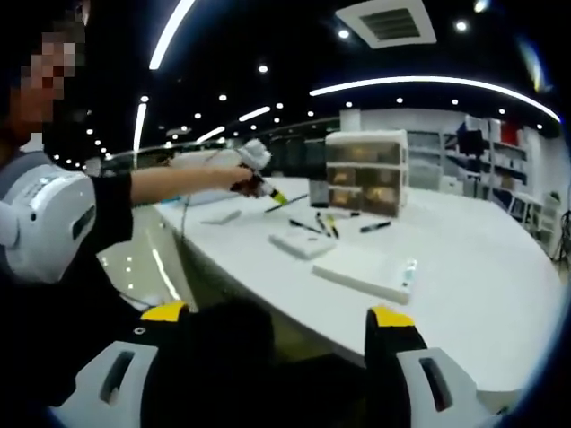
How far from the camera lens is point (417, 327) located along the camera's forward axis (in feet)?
0.447

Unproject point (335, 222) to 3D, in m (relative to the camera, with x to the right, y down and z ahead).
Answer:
(0.125, 0.022, 0.468)

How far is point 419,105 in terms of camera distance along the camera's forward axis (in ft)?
11.571

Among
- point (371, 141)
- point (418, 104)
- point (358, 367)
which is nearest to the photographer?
point (358, 367)

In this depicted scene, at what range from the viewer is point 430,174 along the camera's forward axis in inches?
64.04

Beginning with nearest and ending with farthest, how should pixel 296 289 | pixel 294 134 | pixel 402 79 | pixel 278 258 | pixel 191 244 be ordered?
pixel 296 289, pixel 278 258, pixel 191 244, pixel 402 79, pixel 294 134

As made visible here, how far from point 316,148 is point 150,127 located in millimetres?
5099

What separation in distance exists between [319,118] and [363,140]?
542.6cm

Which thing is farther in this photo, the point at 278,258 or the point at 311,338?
the point at 278,258

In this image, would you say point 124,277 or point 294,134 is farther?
point 294,134

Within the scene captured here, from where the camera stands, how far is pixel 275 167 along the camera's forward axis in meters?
5.905

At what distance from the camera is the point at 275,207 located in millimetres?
664

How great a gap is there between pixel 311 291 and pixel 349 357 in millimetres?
103

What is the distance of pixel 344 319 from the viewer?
17.2cm

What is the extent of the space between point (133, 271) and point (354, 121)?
6055mm

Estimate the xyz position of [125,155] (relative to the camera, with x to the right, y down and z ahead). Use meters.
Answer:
(-4.998, -1.900, 4.189)

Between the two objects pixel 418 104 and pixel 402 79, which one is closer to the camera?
pixel 402 79

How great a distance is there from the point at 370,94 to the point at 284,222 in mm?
5271

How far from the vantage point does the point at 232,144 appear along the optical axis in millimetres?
5659

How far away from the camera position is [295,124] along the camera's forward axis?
5.375 metres

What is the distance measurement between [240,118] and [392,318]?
6035 mm

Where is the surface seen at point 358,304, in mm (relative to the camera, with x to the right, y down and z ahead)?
(85, 104, 191)

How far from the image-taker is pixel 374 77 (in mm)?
2783
